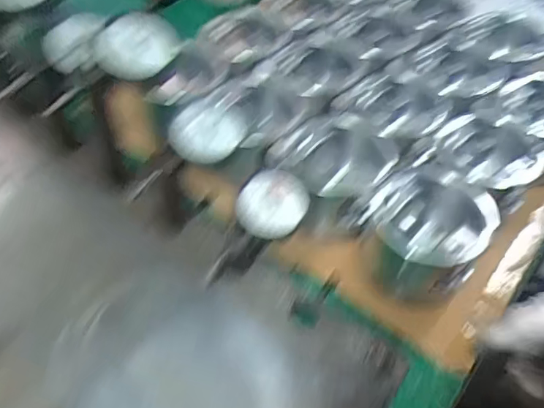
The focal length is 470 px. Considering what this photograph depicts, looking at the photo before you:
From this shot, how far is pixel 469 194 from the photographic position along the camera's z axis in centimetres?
49.3

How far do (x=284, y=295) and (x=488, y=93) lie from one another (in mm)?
433

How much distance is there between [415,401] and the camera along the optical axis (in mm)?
433

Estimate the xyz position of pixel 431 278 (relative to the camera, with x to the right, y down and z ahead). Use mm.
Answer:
(150, 70, 444)

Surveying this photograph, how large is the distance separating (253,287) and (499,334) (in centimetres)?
20.0

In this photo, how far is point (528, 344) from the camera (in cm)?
36.4

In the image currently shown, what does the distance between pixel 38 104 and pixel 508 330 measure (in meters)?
0.459

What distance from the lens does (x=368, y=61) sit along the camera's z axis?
0.664m

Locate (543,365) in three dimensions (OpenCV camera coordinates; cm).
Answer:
(22.7, 13.5, 39.4)

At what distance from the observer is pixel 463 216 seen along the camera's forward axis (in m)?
0.506

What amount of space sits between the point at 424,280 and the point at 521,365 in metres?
0.105

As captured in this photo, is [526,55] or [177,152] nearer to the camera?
[177,152]

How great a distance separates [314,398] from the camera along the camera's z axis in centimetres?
31.4

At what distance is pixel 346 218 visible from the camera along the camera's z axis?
0.523m

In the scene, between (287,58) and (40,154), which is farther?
(287,58)

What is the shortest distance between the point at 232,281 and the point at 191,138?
0.108 metres

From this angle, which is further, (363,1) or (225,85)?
(363,1)

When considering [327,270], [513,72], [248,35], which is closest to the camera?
[327,270]

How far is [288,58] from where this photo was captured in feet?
2.224

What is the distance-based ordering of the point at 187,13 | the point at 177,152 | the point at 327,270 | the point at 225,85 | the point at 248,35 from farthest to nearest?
the point at 187,13 > the point at 248,35 > the point at 225,85 > the point at 327,270 > the point at 177,152

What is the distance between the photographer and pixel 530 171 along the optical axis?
50.7 cm

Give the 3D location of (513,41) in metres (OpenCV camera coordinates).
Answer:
(0.403, -0.271, 0.786)

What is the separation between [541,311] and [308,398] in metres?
0.198
